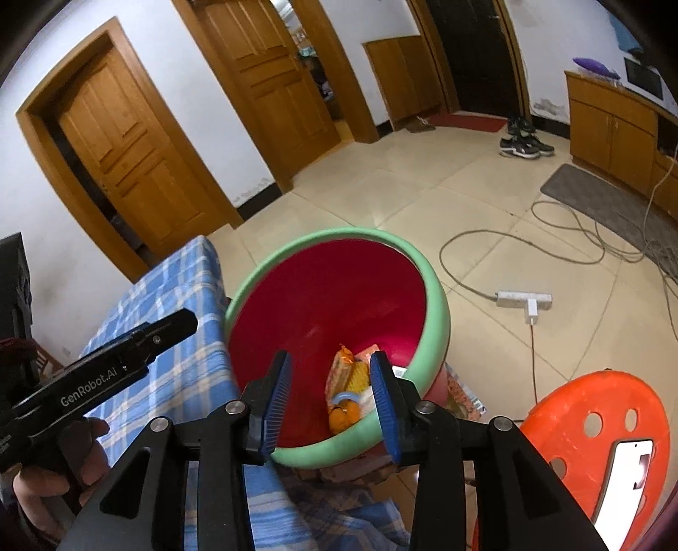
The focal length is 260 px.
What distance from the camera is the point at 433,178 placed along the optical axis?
1.272 m

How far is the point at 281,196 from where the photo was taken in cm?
186.3

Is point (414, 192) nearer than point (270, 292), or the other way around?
point (270, 292)

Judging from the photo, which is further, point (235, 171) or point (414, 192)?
point (235, 171)

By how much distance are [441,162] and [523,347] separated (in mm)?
1227

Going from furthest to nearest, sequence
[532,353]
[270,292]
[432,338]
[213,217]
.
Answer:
[213,217] → [532,353] → [270,292] → [432,338]

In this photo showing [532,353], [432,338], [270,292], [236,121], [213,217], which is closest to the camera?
[432,338]

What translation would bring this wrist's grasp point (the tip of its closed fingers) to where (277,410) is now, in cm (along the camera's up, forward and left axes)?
(-0.7, -4.3, 2.1)

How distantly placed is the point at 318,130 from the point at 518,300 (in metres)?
2.170

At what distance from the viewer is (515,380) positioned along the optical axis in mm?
533

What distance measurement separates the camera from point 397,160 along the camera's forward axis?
1565 mm

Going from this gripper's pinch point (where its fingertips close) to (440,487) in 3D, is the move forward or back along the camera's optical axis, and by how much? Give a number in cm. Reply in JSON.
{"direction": "back", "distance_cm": 8.4}

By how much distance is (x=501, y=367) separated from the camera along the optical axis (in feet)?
1.889

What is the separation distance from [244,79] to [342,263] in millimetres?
2007

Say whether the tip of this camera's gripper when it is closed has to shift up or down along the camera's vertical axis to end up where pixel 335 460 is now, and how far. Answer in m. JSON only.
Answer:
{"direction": "down", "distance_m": 0.070}

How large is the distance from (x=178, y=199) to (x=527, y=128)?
270.2 centimetres

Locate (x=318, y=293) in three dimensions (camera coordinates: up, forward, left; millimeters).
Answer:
(-5, 349, 19)

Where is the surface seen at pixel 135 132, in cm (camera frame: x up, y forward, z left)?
(114.7, 122.5, 143.6)

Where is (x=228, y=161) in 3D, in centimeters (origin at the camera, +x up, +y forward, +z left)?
(87.0, 152.6, 70.9)

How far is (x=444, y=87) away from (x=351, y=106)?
1.007m

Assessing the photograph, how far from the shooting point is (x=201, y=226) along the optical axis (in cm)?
190.4

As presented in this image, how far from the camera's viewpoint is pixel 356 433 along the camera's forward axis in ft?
0.459

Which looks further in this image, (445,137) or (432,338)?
(445,137)

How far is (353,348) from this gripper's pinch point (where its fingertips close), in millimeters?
300

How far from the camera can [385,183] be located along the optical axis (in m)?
1.412

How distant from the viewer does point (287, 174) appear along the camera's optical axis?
72.70 inches

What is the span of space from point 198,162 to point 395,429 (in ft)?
6.107
